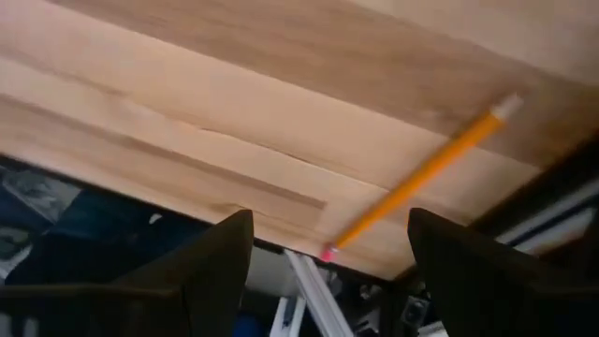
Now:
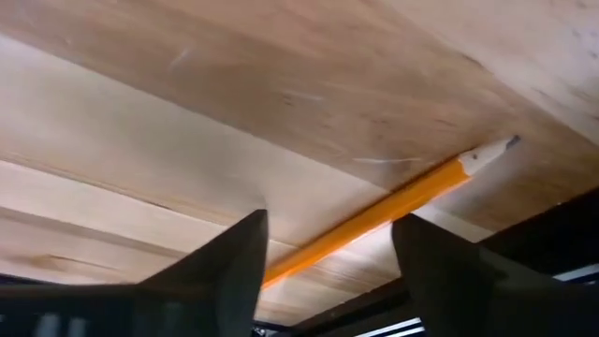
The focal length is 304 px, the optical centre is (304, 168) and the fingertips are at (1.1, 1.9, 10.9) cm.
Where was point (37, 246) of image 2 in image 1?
[230, 198]
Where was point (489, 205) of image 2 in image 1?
[525, 142]
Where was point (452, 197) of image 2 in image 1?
[495, 139]
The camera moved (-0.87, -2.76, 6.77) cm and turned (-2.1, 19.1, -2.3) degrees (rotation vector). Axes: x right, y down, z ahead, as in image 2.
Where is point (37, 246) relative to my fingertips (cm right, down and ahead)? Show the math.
In image 1: (230, 198)
Lens distortion: small
With the camera's turn undone = (230, 198) rotated by (2.1, -19.1, 2.3) degrees = (108, 185)
Disparity in x = 108 − 37 = 71 px
Pixels from centre = 108 − 304 = -196 px
Depth = (focal length × move right − pixels from centre × move ahead) ÷ disparity = (304 × (-0.87) − (-196) × 6.77) ÷ 71 = (-264.48 − (-1326.92)) ÷ 71 = 1062.44 ÷ 71 = 15.0 cm
Right of the camera ≈ -13.4 cm
Down from the camera ≈ 3.9 cm
From the fingertips = (right, down, depth) − fingertips = (-13.4, 3.9, 15.0) − (1.1, 1.9, 10.9) = (-14.5, 2.0, 4.1) cm
Is that point where the fingertips would close? no
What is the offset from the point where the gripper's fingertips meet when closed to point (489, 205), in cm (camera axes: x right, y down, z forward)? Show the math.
In image 1: (525, 142)
Lens distortion: small
With the camera's turn undone = (525, 142) rotated by (2.1, -19.1, 2.3) degrees = (398, 141)
Disparity in x = 398 − 489 = -91 px
Pixels from centre = 398 − 304 = 94 px
Depth = (focal length × move right − pixels from centre × move ahead) ÷ disparity = (304 × (-0.87) − 94 × 6.77) ÷ (-91) = (-264.48 − 636.38) ÷ (-91) = -900.86 ÷ (-91) = 9.9 cm
Right of the camera = (x − centre x) × depth ÷ focal length = (489 − 304) × 9.9 ÷ 304 = 6.0 cm
Down from the camera = (y − centre y) × depth ÷ focal length = (205 − 168) × 9.9 ÷ 304 = 1.2 cm
From the fingertips = (right, down, depth) − fingertips = (6.0, 1.2, 9.9) − (1.1, 1.9, 10.9) = (4.9, -0.7, -1.0) cm
Is that point where the fingertips would close? no
